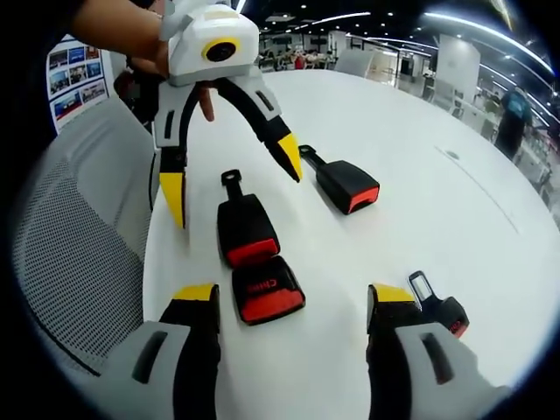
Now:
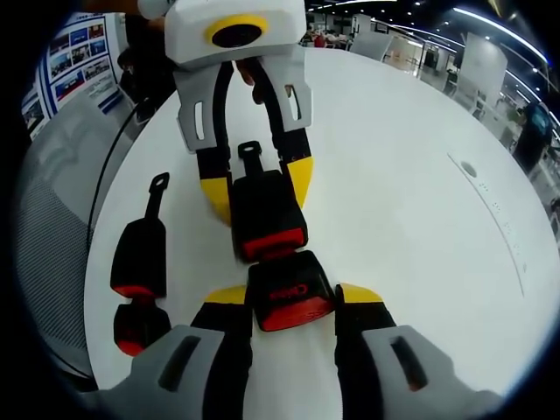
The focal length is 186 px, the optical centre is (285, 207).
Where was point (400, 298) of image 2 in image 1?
[435, 225]
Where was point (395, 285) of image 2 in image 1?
[430, 218]
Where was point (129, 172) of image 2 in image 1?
hidden
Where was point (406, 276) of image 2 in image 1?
[433, 213]
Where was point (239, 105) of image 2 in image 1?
hidden
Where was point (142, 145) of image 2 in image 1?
hidden
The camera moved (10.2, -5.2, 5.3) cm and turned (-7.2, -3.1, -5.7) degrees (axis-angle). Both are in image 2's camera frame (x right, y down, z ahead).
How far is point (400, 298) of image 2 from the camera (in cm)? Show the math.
Same point in image 1: (435, 225)
Lens distortion: too large to triangulate
Depth by eye ≈ 11.3 cm
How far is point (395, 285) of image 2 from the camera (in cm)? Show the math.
Same point in image 1: (430, 218)
Lens distortion: too large to triangulate
Depth by eye ≈ 12.0 cm
